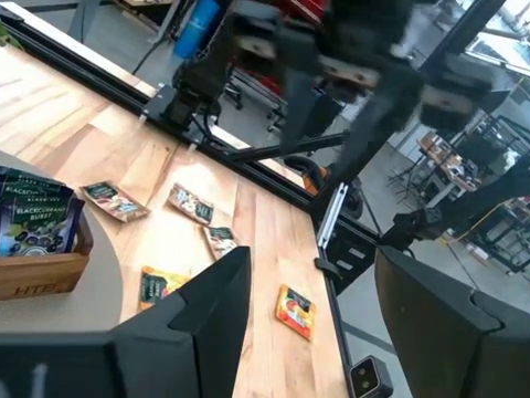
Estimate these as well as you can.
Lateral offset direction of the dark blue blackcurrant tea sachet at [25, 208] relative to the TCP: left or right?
Left

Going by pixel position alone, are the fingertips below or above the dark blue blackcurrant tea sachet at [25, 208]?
Below

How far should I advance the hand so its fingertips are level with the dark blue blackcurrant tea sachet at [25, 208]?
17.2 cm

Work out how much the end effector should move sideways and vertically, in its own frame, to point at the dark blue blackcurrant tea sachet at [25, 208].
22.0 cm left, then 4.8 cm down

